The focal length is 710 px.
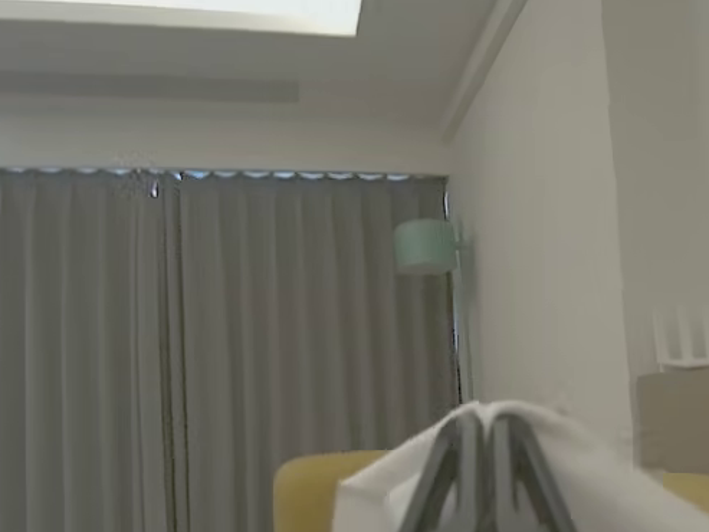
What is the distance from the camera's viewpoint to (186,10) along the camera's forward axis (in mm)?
3030

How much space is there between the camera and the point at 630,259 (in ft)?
5.874

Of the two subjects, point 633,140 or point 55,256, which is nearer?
point 633,140

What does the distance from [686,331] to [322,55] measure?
2.217 m

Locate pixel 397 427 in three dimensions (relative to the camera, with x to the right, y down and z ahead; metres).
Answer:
(0.217, 0.831, 3.570)

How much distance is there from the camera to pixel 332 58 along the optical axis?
338.4 centimetres

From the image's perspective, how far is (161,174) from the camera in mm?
3835

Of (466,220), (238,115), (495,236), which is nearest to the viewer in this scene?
(495,236)

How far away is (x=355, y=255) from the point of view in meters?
3.831

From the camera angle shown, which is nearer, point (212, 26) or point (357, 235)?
point (212, 26)

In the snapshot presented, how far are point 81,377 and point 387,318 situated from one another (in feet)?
4.920

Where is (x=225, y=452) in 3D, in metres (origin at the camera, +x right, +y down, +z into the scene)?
(-0.635, 0.922, 3.526)

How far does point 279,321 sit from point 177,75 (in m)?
1.230

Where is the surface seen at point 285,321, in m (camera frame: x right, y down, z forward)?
(-0.344, 0.291, 3.711)

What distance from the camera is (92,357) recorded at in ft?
11.727

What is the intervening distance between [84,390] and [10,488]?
54.6 cm

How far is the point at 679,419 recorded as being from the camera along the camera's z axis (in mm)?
1500

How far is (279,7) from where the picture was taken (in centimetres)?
307.6

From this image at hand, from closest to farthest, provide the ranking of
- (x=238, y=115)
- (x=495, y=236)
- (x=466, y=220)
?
1. (x=495, y=236)
2. (x=466, y=220)
3. (x=238, y=115)

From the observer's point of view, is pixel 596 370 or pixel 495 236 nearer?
pixel 596 370

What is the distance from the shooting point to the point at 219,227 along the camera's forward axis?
379.3cm

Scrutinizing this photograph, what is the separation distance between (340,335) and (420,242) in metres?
0.774

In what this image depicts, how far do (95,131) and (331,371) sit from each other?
5.429 ft
